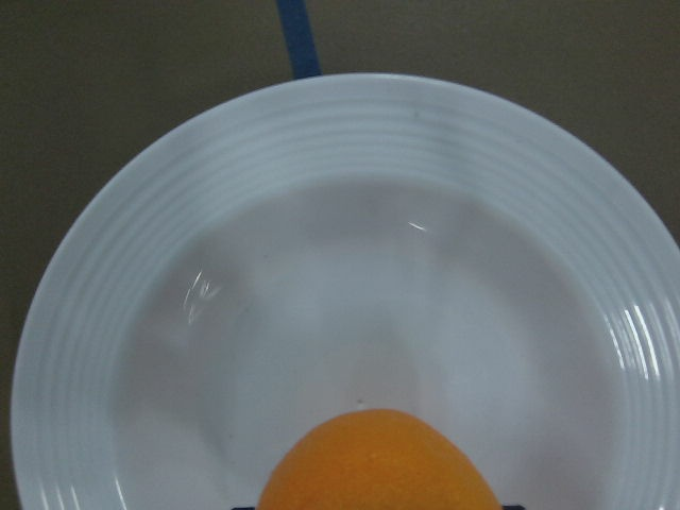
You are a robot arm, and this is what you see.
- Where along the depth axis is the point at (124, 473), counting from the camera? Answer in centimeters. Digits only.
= 16.6
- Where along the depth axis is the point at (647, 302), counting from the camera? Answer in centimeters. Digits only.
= 14.8
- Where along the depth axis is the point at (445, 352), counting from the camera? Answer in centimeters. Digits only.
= 17.5
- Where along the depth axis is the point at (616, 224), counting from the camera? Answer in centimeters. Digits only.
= 14.6
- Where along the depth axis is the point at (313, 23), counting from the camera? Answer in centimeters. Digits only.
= 17.8
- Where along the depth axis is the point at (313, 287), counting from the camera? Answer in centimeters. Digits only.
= 17.4
